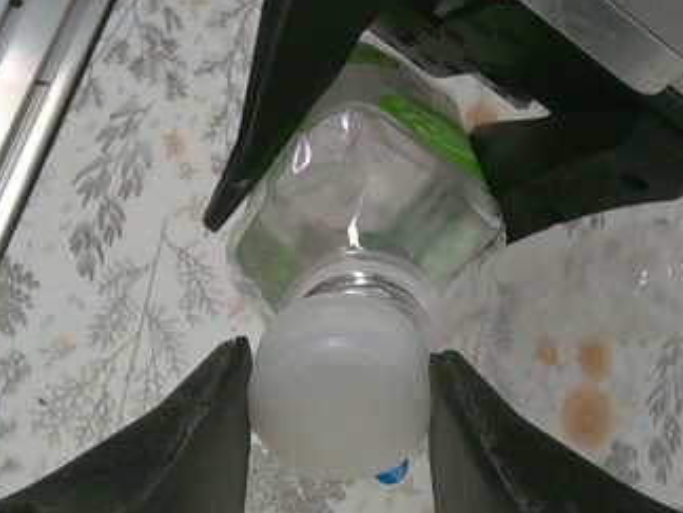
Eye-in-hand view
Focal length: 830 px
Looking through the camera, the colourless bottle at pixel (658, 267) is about 43.3cm away.
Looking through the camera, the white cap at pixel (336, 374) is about 13.8cm away.
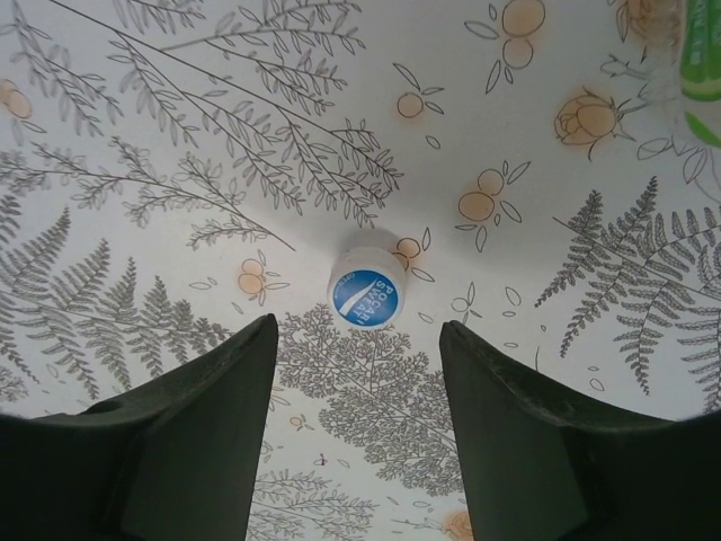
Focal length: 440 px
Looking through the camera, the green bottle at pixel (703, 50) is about 10.6cm away.
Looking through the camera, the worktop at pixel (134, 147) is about 16.3cm away.
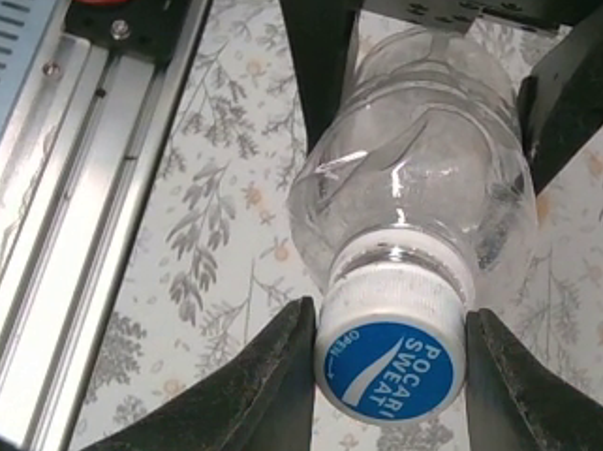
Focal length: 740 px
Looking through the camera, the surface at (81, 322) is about 44.7cm away.
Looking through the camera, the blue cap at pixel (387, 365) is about 13.5cm away.
